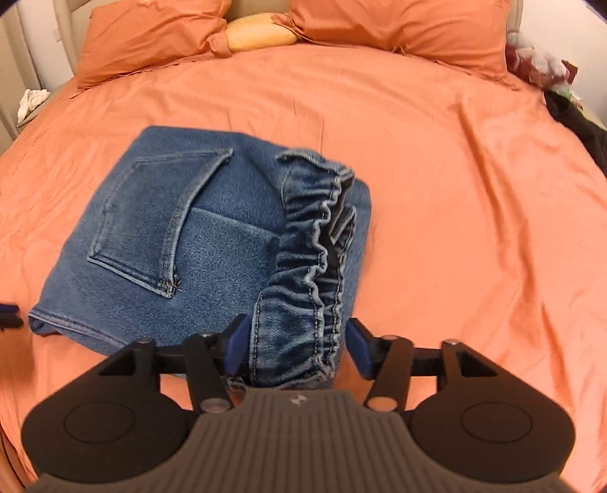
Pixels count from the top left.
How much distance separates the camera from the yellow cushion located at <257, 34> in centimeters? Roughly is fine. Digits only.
57
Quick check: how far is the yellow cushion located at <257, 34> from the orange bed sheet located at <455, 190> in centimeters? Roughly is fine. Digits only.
65
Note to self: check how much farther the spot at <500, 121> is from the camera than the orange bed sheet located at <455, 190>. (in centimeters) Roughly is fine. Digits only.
8
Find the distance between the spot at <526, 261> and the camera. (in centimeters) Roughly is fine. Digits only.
26
